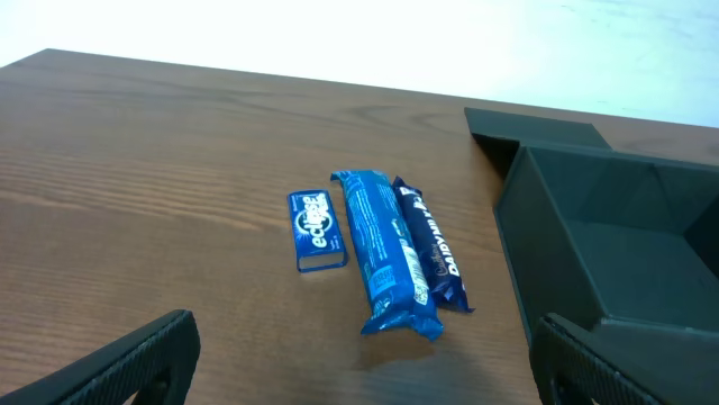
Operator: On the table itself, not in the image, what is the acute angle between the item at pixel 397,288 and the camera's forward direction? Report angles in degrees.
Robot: 16°
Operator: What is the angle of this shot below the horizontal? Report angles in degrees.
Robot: 40°
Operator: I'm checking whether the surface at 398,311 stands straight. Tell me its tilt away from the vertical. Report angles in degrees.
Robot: 10°
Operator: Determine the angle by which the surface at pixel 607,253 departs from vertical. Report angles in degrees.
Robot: 90°
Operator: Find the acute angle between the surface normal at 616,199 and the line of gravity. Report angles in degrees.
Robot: 89°
